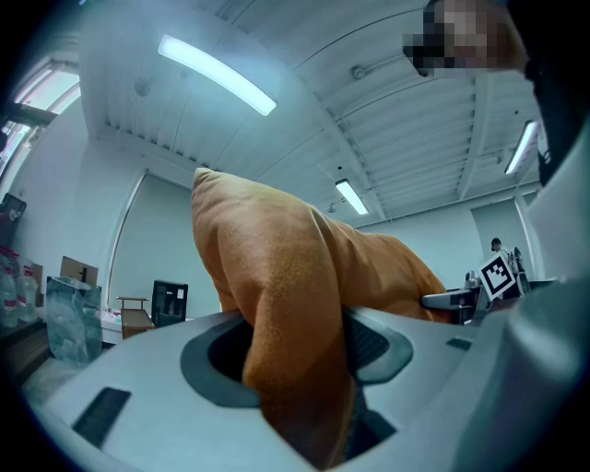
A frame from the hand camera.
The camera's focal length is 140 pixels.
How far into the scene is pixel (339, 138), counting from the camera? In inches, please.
53.8 in
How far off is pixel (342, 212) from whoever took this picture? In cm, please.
340.6 cm
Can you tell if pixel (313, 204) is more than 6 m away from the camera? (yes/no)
no
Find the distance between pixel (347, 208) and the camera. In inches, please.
126.5 in
